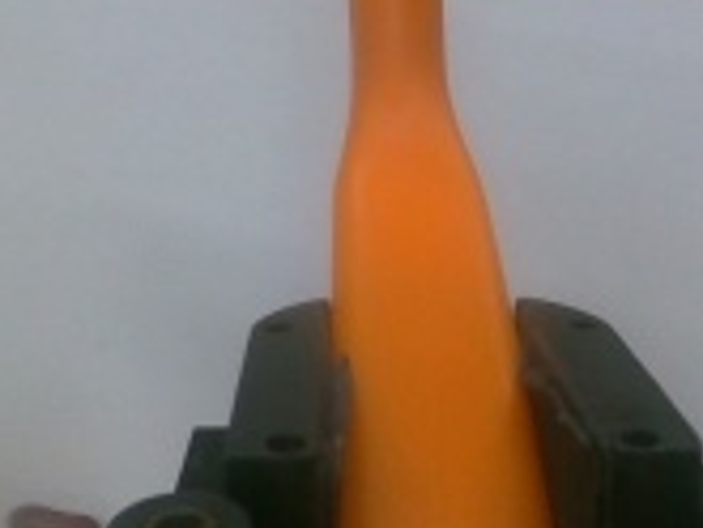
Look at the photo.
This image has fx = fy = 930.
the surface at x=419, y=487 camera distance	85 millimetres.
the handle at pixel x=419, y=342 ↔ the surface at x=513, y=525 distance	20 millimetres.
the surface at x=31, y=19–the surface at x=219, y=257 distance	149 millimetres.
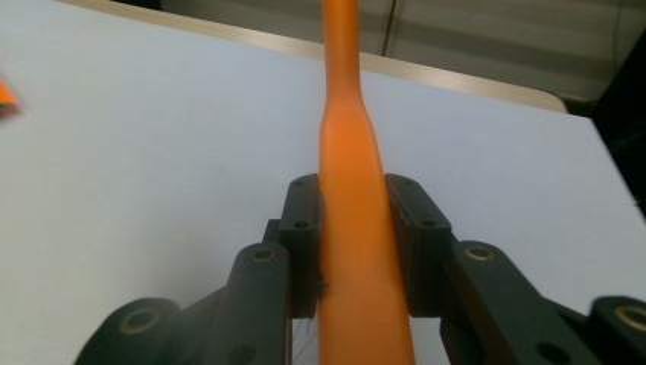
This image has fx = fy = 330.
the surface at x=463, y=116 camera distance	307 millimetres.
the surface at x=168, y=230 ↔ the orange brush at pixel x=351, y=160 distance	129 millimetres.
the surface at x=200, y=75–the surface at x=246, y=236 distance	212 millimetres.
